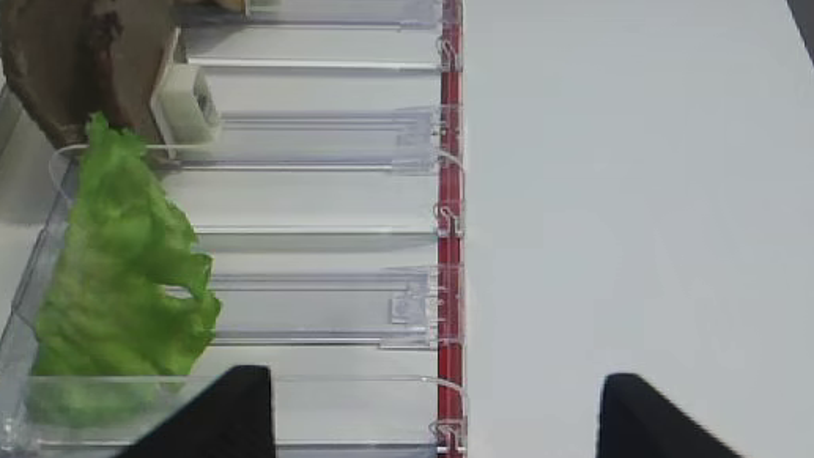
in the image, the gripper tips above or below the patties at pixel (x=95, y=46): below
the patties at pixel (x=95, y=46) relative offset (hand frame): 14 cm left, 3 cm up, 22 cm forward
